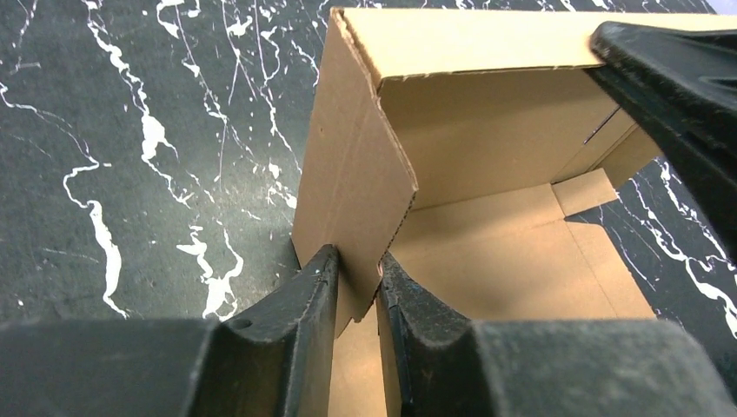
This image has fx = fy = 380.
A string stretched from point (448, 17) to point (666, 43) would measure 7.4 centimetres.
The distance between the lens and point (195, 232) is 19.2 centimetres.
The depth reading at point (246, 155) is 21.8 centimetres.
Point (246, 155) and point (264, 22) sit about 10.9 centimetres from each other.
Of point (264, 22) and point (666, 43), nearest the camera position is point (666, 43).
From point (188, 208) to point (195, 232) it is 1.4 centimetres.
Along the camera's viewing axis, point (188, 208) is 19.6 centimetres out.
